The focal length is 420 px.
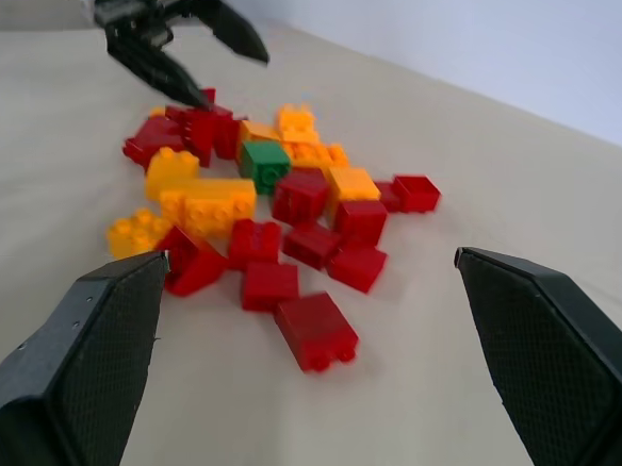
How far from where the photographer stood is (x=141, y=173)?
13.22 inches

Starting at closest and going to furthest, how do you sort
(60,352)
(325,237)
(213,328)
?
(60,352) → (213,328) → (325,237)

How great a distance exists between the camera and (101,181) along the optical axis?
31.8cm

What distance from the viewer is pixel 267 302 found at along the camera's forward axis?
0.780ft

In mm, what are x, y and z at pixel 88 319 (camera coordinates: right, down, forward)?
(-35, 14, 64)

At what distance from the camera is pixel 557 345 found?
2.69 inches

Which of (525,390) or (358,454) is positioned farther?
(358,454)

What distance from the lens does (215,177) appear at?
35.2 centimetres

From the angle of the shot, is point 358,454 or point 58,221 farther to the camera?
point 58,221

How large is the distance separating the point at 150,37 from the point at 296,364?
26.0 cm

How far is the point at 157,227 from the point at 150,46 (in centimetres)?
13.5

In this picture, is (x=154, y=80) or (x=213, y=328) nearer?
(x=213, y=328)

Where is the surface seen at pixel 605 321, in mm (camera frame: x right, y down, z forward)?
(47, 14, 68)

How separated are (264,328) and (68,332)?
174 mm

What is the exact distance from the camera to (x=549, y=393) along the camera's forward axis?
0.070m

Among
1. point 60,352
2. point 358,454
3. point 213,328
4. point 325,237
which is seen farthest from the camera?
point 325,237

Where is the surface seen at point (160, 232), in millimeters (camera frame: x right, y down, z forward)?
(-92, -1, 252)

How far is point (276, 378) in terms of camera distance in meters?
0.207

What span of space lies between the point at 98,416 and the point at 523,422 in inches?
2.90

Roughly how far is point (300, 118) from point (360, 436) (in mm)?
280

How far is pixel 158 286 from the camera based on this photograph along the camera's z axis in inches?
3.69

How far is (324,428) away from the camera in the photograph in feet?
0.625

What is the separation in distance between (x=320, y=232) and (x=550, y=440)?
0.224 meters
